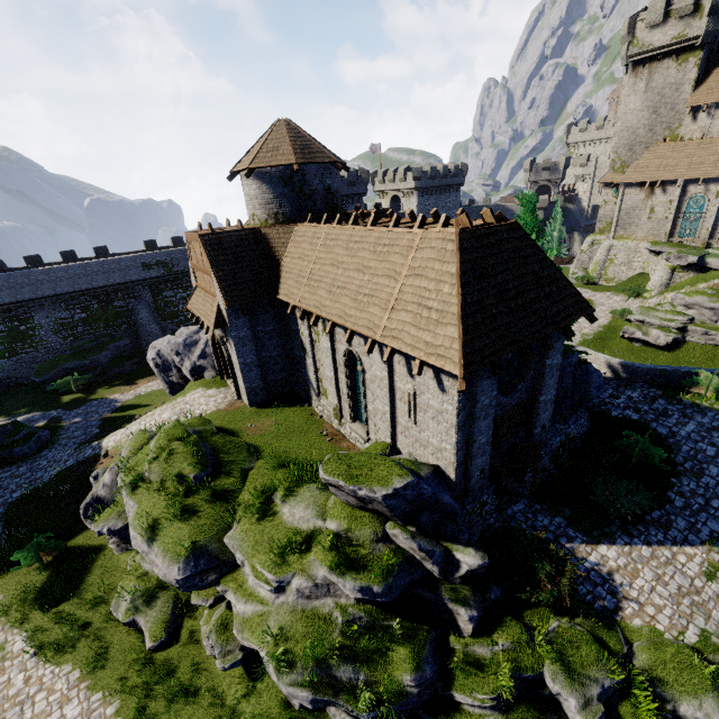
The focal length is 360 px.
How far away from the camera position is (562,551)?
38.1 feet

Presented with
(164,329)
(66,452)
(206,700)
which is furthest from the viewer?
(164,329)

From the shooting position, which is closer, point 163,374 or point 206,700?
point 206,700

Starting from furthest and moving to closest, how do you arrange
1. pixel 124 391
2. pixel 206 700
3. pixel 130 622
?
pixel 124 391 → pixel 130 622 → pixel 206 700

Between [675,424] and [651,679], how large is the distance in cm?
1067

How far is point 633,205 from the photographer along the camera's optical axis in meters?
37.1

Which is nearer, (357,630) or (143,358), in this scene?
(357,630)

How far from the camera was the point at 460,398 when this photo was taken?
1056cm

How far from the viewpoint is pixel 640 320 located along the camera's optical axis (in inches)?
1050

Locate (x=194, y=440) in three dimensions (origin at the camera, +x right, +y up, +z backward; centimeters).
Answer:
(-705, -349, -1539)

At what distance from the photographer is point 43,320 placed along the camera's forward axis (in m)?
35.9

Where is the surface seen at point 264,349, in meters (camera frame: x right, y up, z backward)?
(-5.16, 0.52, -19.55)

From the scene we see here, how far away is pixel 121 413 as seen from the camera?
2859 centimetres

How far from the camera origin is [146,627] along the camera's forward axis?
1342cm

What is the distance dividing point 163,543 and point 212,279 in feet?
37.7

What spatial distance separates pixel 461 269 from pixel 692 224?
38416mm

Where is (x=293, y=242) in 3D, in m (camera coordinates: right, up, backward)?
(-3.34, 5.96, -18.27)

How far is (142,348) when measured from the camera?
3916cm

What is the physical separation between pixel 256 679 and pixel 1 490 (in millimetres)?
20309

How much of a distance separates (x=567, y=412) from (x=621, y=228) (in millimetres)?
33974

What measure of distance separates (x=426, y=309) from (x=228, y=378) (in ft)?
54.8

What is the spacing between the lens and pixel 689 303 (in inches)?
1003

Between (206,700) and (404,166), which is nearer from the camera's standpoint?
(206,700)
